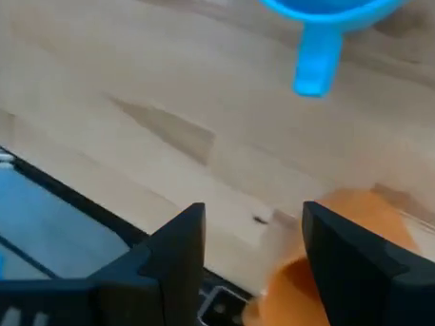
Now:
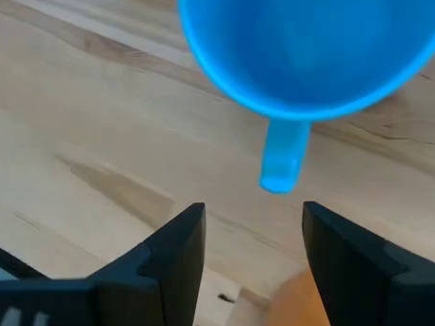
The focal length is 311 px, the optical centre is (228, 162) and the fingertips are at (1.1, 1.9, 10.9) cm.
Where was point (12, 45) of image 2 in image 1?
out of view
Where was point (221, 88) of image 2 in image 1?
out of view
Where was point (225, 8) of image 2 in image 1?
out of view
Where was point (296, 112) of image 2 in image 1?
[325, 14]
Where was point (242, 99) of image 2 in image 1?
[277, 6]
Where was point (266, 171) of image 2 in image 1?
[300, 77]
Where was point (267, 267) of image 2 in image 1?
[298, 192]
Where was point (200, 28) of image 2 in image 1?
out of view
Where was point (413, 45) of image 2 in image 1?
out of view
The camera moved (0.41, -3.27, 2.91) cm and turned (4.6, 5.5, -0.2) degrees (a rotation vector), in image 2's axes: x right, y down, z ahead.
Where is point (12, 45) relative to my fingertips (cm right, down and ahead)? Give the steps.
In image 1: out of view, so can't triangulate
Estimated depth ≈ 24.8 cm
Right of the camera ≈ -17.5 cm
Down from the camera ≈ -9.5 cm
From the fingertips = (right, down, depth) - fingertips = (-17.5, -9.5, 24.8) - (1.1, 1.9, 10.9) = (-18.6, -11.4, 13.9) cm
Between the fingers? no
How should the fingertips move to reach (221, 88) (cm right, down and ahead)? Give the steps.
In image 1: out of view, so can't triangulate
Estimated depth ≈ 10.8 cm
Right of the camera = (x - centre x) × depth / focal length = (221 - 228) × 10.8 / 311 = -0.2 cm
Down from the camera = (y - centre y) × depth / focal length = (88 - 162) × 10.8 / 311 = -2.6 cm
From the fingertips = (right, down, depth) - fingertips = (-0.2, -2.6, 10.8) - (1.1, 1.9, 10.9) = (-1.3, -4.5, -0.1) cm
Between the fingers? no
